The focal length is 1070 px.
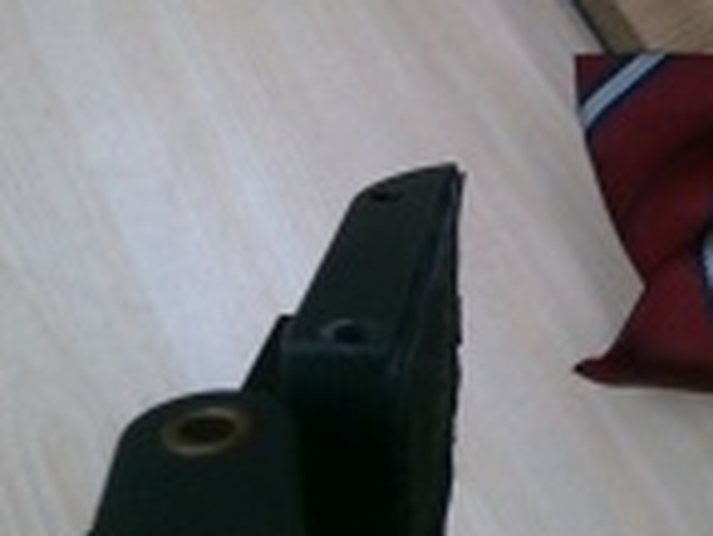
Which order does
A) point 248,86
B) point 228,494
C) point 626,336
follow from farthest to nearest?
point 248,86 → point 626,336 → point 228,494

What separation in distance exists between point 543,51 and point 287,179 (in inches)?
2.74

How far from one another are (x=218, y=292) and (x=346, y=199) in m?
0.038

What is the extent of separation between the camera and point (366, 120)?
0.262 meters

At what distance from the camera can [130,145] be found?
28.3 centimetres

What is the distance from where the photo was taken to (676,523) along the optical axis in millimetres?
225

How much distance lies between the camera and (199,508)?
6.6 centimetres

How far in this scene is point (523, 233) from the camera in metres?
0.245

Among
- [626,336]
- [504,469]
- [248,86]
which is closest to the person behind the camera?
[626,336]

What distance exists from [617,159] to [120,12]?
14.9cm

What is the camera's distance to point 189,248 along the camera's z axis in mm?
273

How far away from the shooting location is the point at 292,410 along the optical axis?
0.244 feet

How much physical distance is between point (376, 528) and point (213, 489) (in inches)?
0.55

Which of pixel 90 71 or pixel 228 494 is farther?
pixel 90 71

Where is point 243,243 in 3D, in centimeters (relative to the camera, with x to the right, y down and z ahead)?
(-2.6, -0.6, 26.8)

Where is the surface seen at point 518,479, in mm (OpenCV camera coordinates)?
(36, 46, 237)

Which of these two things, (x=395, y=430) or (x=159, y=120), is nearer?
(x=395, y=430)

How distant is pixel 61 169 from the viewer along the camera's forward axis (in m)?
0.288

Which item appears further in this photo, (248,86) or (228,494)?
(248,86)

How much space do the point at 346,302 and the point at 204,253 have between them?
0.639ft

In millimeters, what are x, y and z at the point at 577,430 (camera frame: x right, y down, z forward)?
(49, 36, 235)

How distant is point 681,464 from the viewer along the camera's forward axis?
0.742ft

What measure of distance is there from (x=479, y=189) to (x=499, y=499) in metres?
0.070
